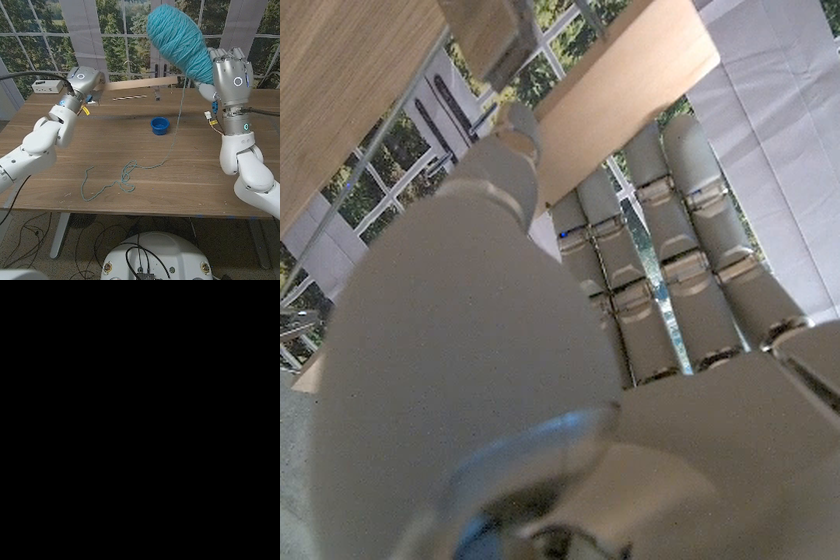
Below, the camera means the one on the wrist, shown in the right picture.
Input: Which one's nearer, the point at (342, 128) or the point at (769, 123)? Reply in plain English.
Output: Looks like the point at (769, 123).
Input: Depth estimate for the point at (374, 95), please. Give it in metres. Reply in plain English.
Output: Estimated at 0.496 m.
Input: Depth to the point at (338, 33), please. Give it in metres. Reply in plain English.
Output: Approximately 0.365 m.
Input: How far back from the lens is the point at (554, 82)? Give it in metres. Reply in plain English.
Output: Roughly 0.455 m.
